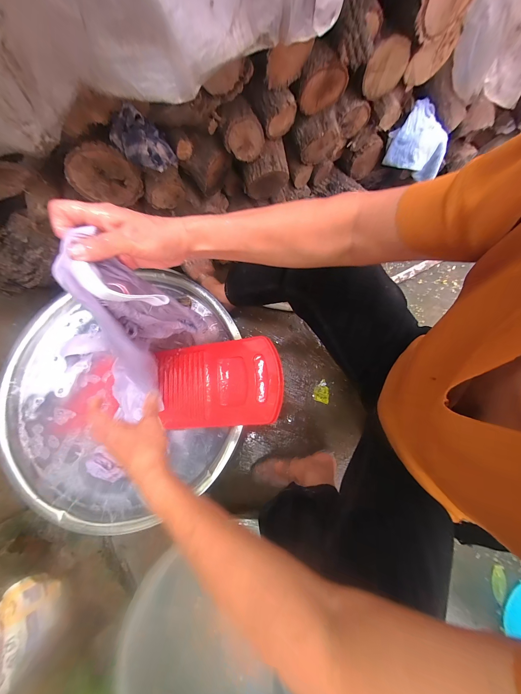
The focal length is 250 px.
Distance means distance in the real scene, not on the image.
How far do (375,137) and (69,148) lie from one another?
2.368 feet

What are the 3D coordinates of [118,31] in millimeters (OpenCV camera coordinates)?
(-144, -320, 248)

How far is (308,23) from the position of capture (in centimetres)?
32.9

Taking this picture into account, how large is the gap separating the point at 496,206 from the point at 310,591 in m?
0.35

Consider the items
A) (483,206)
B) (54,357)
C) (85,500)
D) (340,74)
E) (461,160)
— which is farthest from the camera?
(461,160)

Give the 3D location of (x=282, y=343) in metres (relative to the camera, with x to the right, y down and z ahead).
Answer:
(0.070, -0.010, 0.790)

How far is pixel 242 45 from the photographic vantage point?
1.020ft

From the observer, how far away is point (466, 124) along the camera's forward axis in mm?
653

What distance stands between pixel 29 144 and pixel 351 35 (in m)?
0.54

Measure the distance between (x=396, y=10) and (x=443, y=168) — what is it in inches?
17.87

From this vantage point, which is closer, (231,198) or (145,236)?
(145,236)

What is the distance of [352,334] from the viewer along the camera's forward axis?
512 millimetres

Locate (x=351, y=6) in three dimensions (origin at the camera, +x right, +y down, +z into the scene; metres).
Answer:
(0.148, -0.552, 0.398)

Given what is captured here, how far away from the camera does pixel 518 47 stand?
53.6 centimetres

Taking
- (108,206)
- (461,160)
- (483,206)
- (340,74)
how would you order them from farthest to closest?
(461,160) > (340,74) > (108,206) > (483,206)

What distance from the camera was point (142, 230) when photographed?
0.26m

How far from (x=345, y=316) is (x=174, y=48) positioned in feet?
1.43

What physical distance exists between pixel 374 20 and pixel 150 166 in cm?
47.1

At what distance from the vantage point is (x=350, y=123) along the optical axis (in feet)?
1.89

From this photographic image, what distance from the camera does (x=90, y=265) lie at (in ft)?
0.84

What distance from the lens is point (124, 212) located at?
0.26m

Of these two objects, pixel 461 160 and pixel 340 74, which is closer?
pixel 340 74
